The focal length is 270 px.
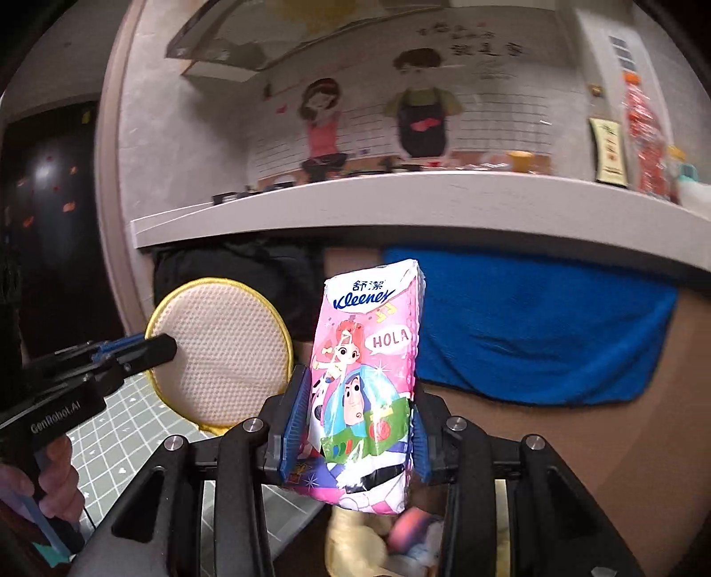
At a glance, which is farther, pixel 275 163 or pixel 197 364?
pixel 275 163

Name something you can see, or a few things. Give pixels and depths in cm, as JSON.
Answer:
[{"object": "blue cloth", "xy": [533, 328], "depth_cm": 23.6}, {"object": "pink tissue pack", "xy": [368, 368], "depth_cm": 9.9}]

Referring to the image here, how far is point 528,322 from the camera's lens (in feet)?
0.780

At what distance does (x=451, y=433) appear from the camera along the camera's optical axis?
0.237 feet

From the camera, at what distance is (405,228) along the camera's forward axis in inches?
11.11

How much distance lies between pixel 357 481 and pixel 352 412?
2.6 cm

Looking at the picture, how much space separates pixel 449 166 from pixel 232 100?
1.042m

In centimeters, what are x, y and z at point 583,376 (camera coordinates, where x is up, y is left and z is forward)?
(-8.4, -25.4, 21.4)

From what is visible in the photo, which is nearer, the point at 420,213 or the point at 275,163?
the point at 420,213

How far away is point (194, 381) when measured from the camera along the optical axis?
0.153m

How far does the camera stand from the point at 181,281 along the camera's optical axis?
57.0 cm

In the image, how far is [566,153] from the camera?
51.3 cm

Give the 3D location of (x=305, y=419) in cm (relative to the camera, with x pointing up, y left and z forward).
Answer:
(-4.6, 1.8, 9.7)

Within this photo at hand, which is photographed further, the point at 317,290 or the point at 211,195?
the point at 211,195

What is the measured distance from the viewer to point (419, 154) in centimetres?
74.8

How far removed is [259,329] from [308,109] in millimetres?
1036

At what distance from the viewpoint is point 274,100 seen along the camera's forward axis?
0.916 meters

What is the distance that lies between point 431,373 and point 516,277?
15.6 centimetres
